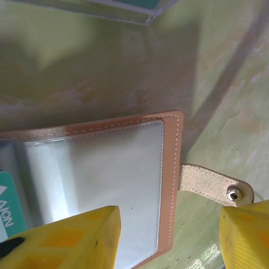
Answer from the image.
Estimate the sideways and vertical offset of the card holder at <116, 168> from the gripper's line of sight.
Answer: Left by 25 mm; up by 9 mm.
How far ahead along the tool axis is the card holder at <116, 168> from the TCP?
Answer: 13 mm.
